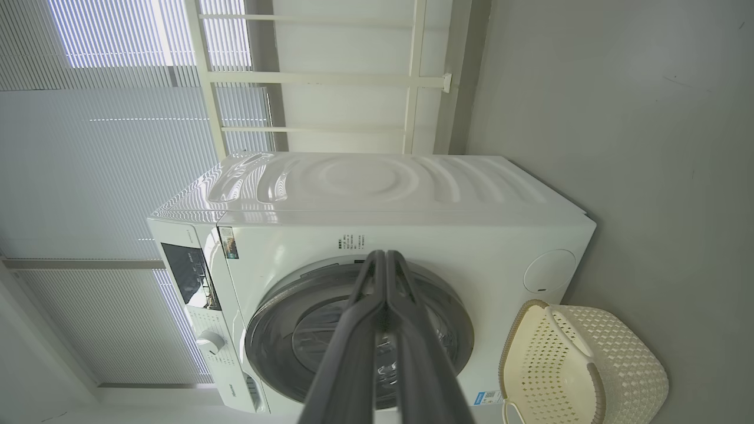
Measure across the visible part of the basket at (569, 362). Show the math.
Real size ≈ 26.6 cm
Edges: (500, 362), (658, 362)
Size in the image = 658 − 500 = 158 px
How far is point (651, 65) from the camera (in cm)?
41.7
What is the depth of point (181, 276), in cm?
50.8
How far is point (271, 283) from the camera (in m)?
0.514
